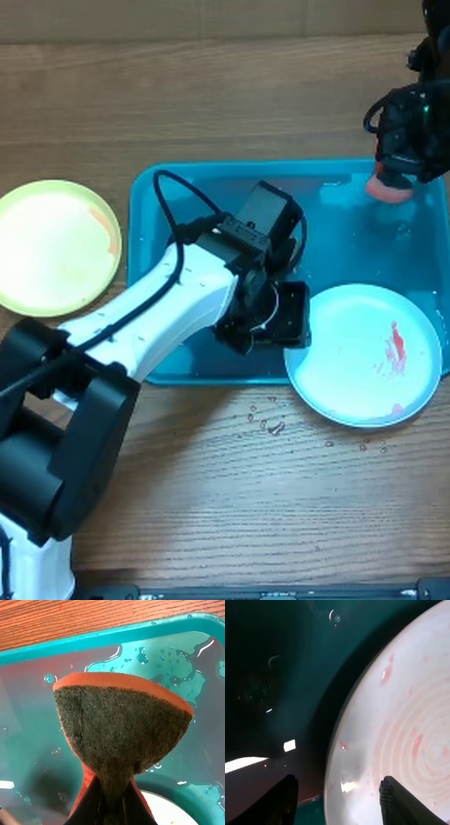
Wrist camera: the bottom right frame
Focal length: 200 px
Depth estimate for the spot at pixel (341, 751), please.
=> The camera's distance to the spot at pixel (341, 751) comes out to 11.3 cm.
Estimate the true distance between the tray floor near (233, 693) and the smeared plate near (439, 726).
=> Straight-line distance, the tray floor near (233, 693) to the smeared plate near (439, 726): 12.7 cm.
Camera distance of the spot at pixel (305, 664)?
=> Measured from the camera, the spot at pixel (305, 664) is 9.3 cm away.
